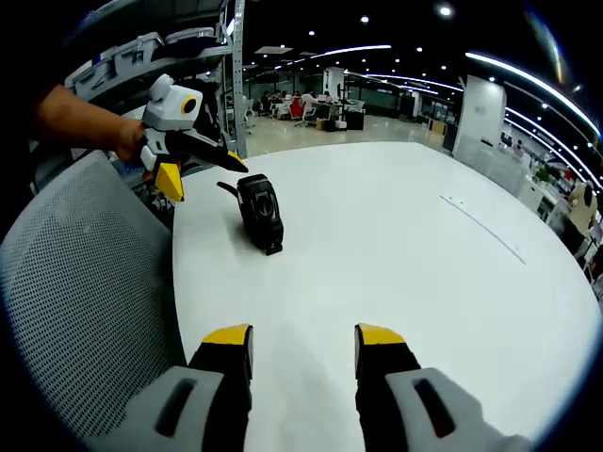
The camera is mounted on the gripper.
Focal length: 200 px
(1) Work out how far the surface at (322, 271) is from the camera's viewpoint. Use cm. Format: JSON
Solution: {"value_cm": 24.2}
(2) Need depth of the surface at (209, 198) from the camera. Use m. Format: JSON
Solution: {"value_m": 0.385}
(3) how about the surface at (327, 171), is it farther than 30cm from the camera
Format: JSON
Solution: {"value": true}
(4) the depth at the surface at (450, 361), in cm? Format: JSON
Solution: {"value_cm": 13.7}
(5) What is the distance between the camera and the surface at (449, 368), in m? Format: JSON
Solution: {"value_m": 0.130}
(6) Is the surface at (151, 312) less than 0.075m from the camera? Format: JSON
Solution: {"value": false}
